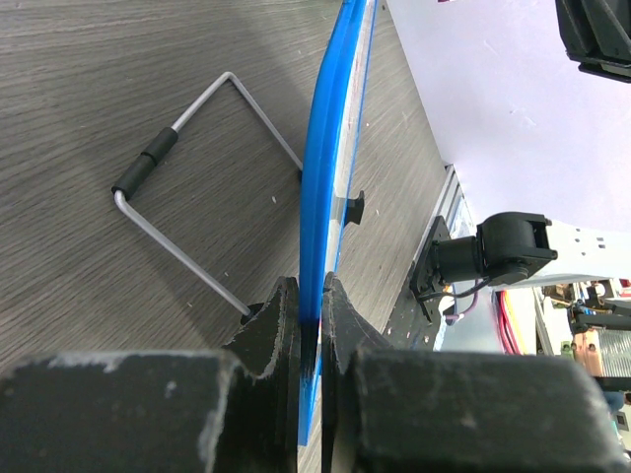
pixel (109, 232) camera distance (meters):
0.191
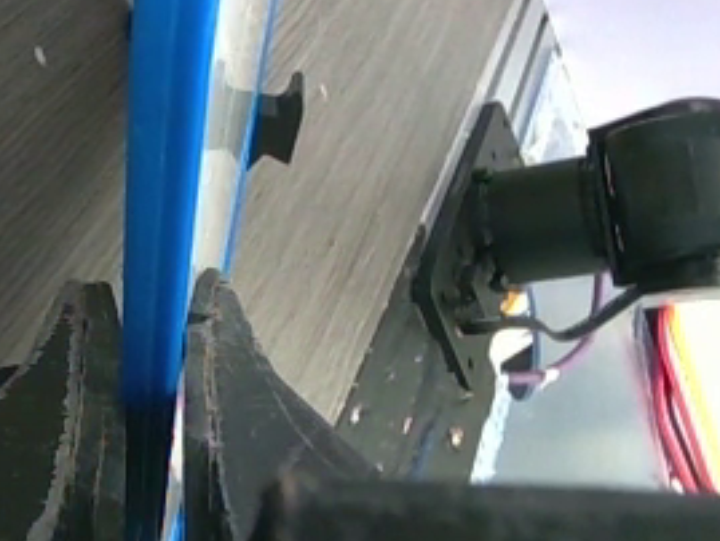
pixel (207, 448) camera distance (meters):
0.087
